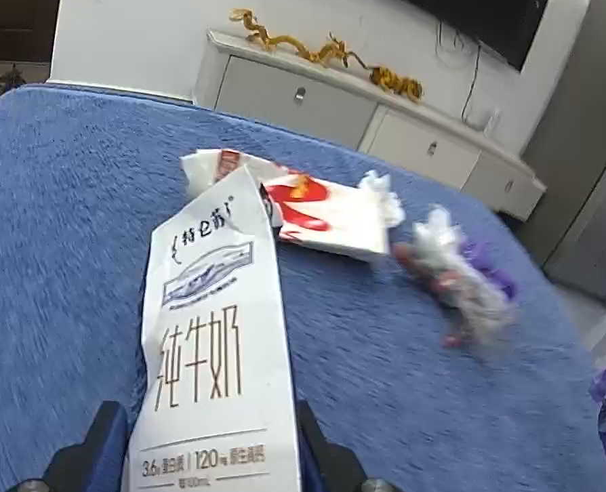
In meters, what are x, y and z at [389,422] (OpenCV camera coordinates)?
(0.044, 0.081, 0.183)

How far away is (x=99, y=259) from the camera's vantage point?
0.619 feet

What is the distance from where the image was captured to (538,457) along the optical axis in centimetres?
20.8

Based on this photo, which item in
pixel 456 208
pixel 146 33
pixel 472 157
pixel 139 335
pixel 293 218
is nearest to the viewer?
pixel 139 335

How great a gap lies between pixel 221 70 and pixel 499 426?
134.3 centimetres

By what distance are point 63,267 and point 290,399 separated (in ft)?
0.445

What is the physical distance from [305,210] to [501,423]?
0.591 ft

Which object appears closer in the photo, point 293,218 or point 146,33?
point 293,218

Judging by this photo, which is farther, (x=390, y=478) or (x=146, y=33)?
(x=146, y=33)

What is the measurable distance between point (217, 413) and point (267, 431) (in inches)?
0.56

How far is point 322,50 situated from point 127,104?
4.489ft

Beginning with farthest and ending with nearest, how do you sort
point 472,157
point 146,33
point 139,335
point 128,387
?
point 472,157
point 146,33
point 139,335
point 128,387

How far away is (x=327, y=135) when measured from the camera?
157.3 centimetres

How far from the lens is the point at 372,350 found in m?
0.219

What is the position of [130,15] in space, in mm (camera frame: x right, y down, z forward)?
(-598, -922, 1339)

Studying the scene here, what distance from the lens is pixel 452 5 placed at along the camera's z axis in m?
1.557

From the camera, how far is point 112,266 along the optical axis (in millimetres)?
188

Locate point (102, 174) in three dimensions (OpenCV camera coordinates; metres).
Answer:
(-0.128, -0.050, 0.248)

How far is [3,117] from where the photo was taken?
0.860 ft

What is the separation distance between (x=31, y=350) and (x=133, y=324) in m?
0.046

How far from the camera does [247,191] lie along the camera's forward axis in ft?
0.519

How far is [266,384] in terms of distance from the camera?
0.338 ft

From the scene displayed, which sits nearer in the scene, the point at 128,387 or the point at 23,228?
the point at 128,387
